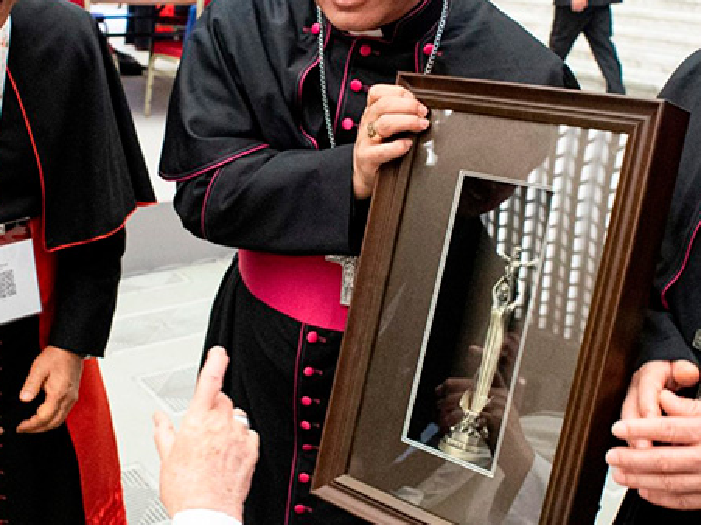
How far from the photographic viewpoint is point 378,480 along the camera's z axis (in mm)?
1381

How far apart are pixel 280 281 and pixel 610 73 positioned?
7318 mm

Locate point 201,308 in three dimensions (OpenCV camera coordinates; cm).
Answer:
(-71, 22, 442)

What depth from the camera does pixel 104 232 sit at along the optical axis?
6.14 feet

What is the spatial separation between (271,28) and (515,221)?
2.34 feet

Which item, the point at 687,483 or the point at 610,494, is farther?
the point at 610,494

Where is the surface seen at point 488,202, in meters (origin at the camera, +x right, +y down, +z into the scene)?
(0.19, -0.08, 1.33)

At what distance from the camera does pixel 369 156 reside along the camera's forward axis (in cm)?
140

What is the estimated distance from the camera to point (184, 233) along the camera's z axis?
4.88m

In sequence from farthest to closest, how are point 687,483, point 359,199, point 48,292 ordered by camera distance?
point 48,292, point 359,199, point 687,483

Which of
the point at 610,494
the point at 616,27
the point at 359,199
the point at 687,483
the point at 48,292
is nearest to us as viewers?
the point at 687,483

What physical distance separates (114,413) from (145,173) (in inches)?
63.9

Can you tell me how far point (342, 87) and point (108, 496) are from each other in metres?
1.10

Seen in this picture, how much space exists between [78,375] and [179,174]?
0.51m

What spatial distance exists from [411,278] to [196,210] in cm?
56

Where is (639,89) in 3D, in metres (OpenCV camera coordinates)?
(2.70, -1.65, 9.18)

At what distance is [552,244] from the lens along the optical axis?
128 cm

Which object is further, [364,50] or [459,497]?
[364,50]

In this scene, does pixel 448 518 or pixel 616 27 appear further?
pixel 616 27

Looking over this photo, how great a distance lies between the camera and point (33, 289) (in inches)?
72.1

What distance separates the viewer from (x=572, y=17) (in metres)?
8.50

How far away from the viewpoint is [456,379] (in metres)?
1.36

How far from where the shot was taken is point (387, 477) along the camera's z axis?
1377mm
